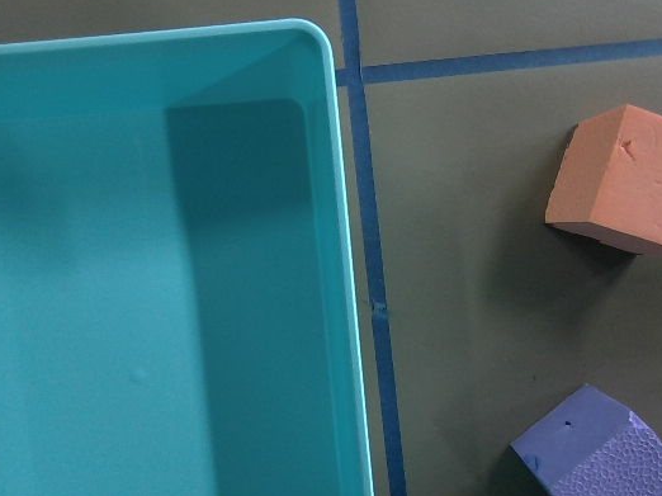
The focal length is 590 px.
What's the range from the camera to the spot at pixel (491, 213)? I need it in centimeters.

It's 34.9 cm away.

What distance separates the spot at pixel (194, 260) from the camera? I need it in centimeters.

Estimated at 34.0 cm.

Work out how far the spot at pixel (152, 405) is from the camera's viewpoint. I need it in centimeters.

Its depth is about 34.4 cm.

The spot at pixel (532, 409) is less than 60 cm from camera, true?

yep

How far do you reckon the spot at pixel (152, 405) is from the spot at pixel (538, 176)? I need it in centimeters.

I get 26.4 cm.

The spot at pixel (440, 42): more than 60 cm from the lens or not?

nope

